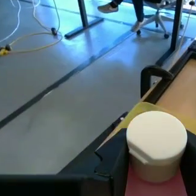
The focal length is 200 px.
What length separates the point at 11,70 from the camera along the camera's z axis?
7.524ft

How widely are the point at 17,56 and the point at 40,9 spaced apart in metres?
1.551

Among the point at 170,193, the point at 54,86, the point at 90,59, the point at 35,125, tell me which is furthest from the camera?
the point at 90,59

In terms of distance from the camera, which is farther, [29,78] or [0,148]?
[29,78]

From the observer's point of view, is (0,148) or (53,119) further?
(53,119)

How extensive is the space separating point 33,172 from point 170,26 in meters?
2.422

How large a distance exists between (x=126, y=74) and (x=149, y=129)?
6.426 feet

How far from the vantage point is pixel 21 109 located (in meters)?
1.813

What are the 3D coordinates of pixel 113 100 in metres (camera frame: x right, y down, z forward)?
(0.138, 0.022, 1.738)

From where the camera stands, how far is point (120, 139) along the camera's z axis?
8.9 cm

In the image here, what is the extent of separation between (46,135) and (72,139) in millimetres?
213

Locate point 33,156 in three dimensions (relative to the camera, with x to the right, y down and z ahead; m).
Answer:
(-0.432, 0.406, 1.423)

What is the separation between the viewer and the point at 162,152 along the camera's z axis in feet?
0.256

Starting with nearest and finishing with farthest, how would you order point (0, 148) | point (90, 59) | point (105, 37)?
1. point (0, 148)
2. point (90, 59)
3. point (105, 37)

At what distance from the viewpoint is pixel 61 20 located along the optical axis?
3.250 meters

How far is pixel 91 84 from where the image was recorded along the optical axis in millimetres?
1950

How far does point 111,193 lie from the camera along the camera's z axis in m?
0.061

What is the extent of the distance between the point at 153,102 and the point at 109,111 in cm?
123.2

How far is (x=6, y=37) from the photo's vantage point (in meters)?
2.933

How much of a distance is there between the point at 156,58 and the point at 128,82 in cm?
53.8

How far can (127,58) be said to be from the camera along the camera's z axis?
2.226 metres

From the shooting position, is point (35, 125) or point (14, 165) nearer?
point (14, 165)

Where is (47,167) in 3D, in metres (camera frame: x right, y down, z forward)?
(-0.324, 0.455, 1.343)
